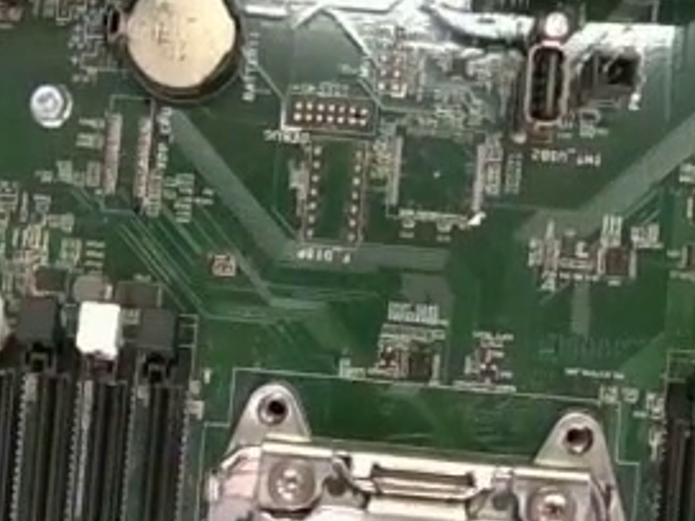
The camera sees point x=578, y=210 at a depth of 18.7cm.
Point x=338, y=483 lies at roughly 17.8cm from the camera.
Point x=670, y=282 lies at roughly 18.6cm from the camera.
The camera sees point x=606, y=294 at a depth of 18.6cm.
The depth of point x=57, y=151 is 18.9cm.
